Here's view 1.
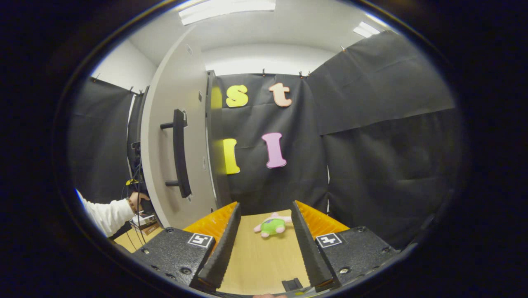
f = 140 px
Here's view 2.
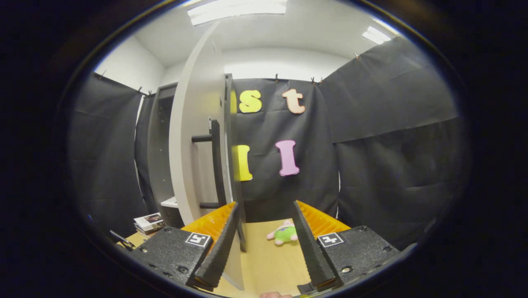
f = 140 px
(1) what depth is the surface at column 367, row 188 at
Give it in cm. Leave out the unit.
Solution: 57.4
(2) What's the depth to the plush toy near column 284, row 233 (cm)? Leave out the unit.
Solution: 48.4
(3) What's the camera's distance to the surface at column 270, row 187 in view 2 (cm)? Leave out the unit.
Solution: 84.3
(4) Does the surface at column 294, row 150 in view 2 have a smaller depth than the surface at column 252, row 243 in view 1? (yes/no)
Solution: no
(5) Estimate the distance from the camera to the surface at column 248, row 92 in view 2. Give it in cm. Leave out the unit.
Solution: 90.5
